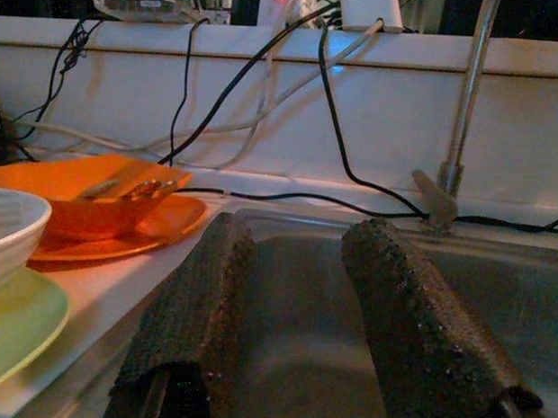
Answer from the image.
Let me know the depth of point x=526, y=292. [mm] Roughly is fine. -> 406 mm
Let me know the depth of point x=553, y=386. [mm] Roughly is fine. -> 411 mm
Let me know the depth of point x=221, y=222. [mm] Roughly is fine. -> 91 mm
Let me know the depth of point x=77, y=174. [mm] Roughly is fine. -> 424 mm
